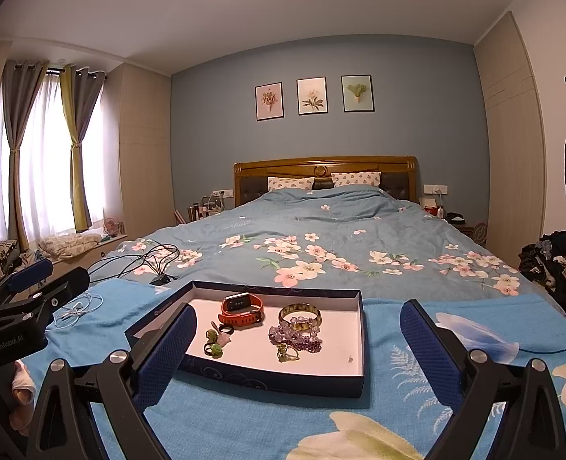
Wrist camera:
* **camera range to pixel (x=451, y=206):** 2.06 meters.
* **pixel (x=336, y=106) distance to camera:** 2.18 meters.
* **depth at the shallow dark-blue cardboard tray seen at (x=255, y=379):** 0.22 meters.
